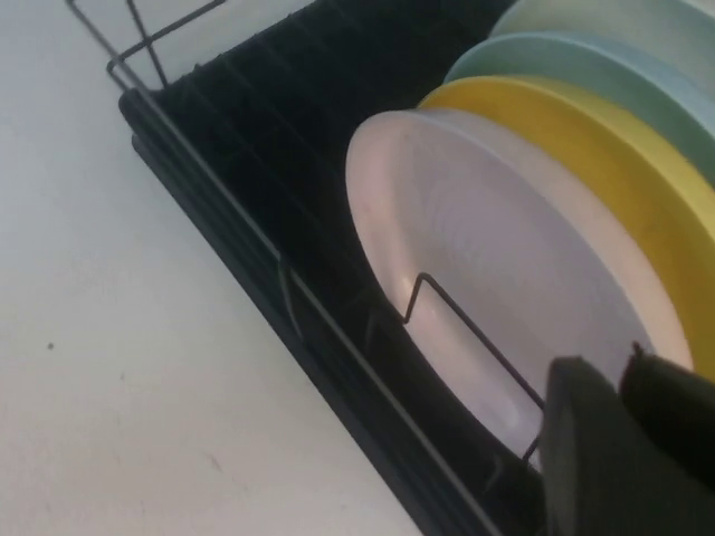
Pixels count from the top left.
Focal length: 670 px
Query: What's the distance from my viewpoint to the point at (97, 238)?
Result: roughly 44.2 cm
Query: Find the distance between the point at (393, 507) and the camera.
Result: roughly 36.3 cm
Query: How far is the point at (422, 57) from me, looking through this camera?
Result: roughly 47.4 cm
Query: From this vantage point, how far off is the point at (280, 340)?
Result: roughly 40.6 cm
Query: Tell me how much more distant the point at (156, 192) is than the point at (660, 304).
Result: roughly 25.2 cm
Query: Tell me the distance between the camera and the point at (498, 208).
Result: roughly 25.1 cm
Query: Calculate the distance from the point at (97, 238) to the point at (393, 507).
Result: roughly 25.2 cm
